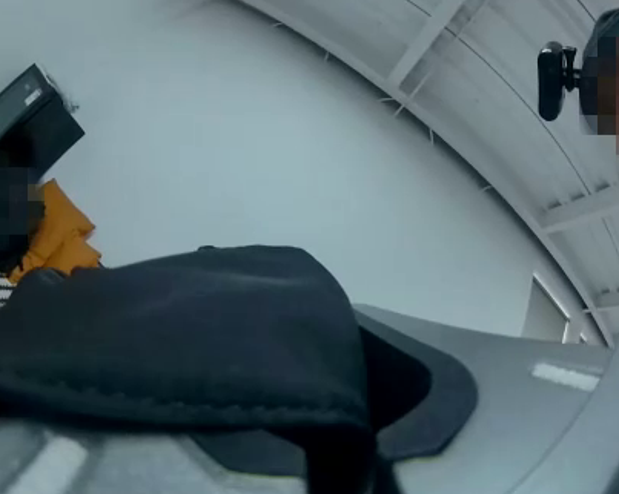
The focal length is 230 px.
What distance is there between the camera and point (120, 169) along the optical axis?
119.9 centimetres

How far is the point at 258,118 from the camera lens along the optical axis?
1.500m

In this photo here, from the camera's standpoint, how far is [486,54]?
1.074 meters

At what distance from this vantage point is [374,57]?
1.602 m

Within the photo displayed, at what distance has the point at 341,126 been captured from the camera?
167.1 centimetres

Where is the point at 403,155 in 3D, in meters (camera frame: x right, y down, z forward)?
(0.810, -0.762, 1.788)

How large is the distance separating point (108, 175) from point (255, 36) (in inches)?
70.96

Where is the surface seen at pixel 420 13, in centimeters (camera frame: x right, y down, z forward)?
(84.5, -171.8, 107.4)

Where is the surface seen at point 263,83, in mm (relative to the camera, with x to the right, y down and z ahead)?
(-391, -1298, 1552)

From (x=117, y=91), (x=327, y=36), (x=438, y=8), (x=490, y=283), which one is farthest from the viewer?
(x=490, y=283)

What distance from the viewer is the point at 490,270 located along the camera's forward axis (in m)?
1.853

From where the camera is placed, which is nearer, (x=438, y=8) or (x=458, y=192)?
(x=438, y=8)

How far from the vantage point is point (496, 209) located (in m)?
2.025

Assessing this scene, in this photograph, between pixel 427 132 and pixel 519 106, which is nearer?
pixel 519 106

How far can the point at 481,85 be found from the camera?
130.0 centimetres

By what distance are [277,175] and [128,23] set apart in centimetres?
207.5

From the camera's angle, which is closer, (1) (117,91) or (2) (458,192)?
(1) (117,91)

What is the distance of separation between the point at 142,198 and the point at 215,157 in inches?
20.93

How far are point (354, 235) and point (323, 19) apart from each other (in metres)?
2.041

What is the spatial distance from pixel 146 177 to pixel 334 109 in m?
1.495

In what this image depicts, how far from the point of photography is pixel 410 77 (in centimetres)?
156.4

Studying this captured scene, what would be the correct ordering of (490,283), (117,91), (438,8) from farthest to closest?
1. (490,283)
2. (117,91)
3. (438,8)

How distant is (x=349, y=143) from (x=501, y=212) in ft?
6.083
